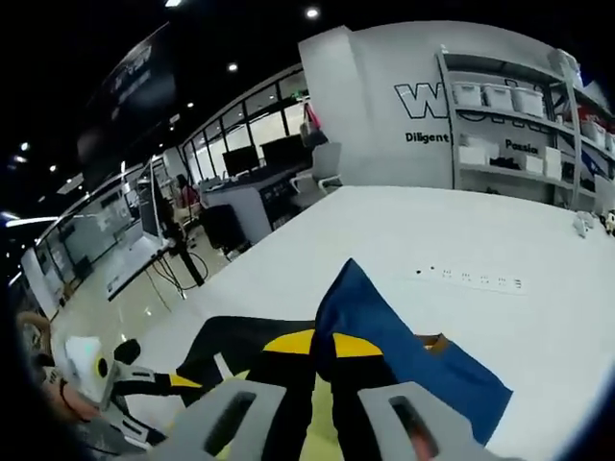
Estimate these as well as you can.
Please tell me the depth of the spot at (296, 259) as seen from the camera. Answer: The camera depth at the spot at (296, 259) is 50.8 cm.
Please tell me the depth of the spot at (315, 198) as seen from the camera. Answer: The camera depth at the spot at (315, 198) is 200.1 cm.
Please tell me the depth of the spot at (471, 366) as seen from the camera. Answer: The camera depth at the spot at (471, 366) is 17.2 cm.
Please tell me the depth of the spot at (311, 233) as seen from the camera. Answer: The camera depth at the spot at (311, 233) is 62.1 cm.
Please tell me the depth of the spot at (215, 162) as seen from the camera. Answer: The camera depth at the spot at (215, 162) is 475.7 cm.
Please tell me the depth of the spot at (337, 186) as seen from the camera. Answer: The camera depth at the spot at (337, 186) is 209.0 cm.
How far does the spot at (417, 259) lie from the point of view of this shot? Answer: Judging by eye, the spot at (417, 259) is 40.7 cm from the camera.
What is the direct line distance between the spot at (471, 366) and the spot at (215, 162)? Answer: The real-world distance between the spot at (471, 366) and the spot at (215, 162) is approximately 595.9 cm.
